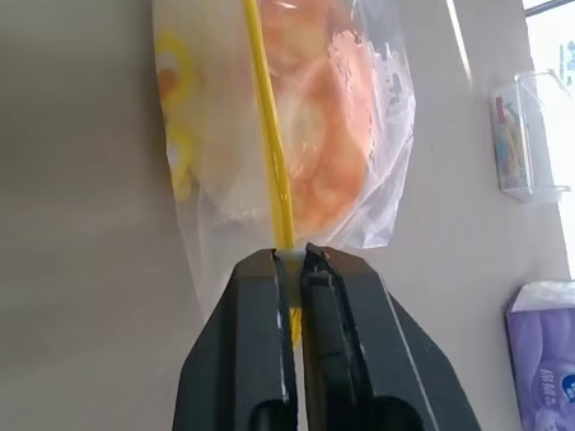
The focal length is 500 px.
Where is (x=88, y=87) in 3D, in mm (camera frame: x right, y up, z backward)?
(-52, 34, -128)

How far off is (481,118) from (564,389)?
21.3 cm

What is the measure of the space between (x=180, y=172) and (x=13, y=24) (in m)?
0.053

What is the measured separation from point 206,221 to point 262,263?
1.98 inches

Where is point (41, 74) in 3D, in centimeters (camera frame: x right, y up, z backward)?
(-6.0, 3.4, -11.8)

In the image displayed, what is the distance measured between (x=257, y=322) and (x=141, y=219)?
3.00 inches

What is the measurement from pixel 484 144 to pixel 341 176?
1.013 ft

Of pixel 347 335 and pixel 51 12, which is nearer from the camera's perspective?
pixel 347 335

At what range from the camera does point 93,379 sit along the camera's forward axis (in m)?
0.116

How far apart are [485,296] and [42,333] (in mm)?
322

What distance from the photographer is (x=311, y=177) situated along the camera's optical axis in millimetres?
141

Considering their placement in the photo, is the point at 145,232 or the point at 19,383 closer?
the point at 19,383

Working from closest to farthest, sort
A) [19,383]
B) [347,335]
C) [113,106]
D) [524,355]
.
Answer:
[347,335]
[19,383]
[113,106]
[524,355]

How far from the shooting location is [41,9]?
0.120 metres

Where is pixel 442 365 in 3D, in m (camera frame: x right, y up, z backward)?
(0.021, -0.020, -0.068)

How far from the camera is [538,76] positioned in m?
0.453

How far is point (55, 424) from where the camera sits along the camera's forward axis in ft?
0.349

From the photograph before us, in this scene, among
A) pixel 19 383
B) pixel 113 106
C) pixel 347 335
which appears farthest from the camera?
pixel 113 106

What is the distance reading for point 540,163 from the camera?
0.466m

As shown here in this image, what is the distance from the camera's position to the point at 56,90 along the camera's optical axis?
12.1cm

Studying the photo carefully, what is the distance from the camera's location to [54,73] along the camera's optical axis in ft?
0.396

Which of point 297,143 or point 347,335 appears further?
point 297,143

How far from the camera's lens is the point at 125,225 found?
13.1cm
